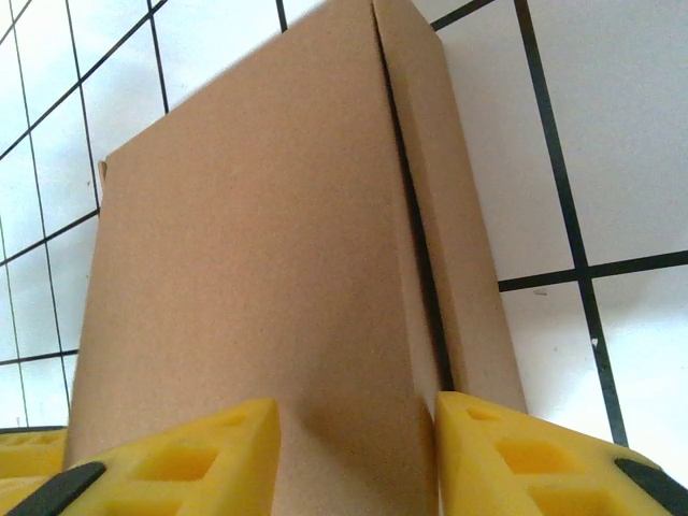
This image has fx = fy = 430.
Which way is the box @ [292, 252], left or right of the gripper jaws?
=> From the hand's current position, the box is to the left.
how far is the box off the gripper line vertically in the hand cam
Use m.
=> In the end effector frame, the vertical misalignment between the approach axis and the box is 0.027m up.
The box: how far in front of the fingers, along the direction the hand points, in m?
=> Along the tool axis, the box sits beyond the tool tip by 0.029m.
